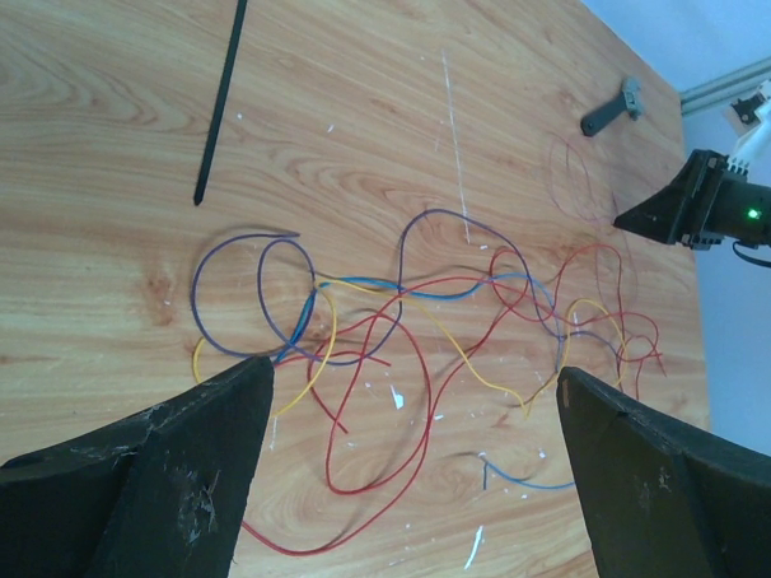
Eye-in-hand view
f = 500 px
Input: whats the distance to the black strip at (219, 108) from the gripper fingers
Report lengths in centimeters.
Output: 22.1
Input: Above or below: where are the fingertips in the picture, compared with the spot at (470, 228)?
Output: below
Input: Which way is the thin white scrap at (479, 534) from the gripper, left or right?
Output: right
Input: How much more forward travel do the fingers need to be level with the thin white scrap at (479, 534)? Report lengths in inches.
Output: 1.3
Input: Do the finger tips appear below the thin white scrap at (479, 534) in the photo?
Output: no
